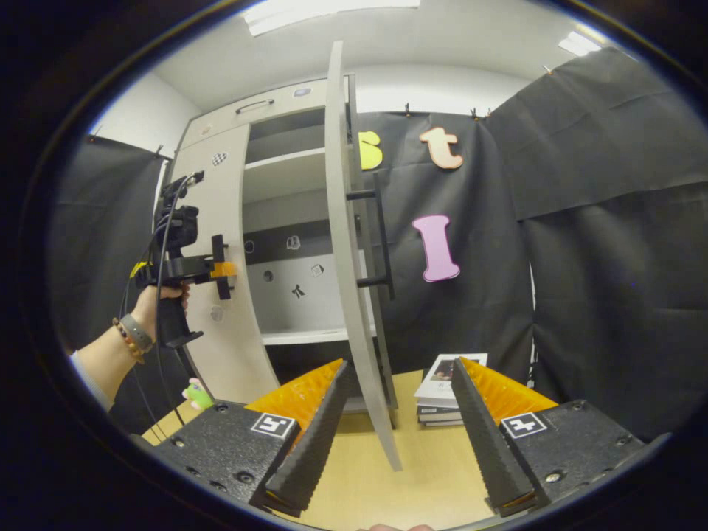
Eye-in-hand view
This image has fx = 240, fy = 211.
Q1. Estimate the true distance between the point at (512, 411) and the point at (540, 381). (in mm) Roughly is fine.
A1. About 1364 millimeters

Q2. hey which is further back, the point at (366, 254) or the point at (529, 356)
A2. The point at (529, 356)

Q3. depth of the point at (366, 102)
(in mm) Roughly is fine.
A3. About 1035 millimeters

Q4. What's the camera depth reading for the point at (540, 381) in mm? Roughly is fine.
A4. About 836 millimeters

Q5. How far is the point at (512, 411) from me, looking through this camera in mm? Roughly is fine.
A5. About 67 millimeters

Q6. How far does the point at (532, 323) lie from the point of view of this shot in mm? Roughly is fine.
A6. About 898 millimeters

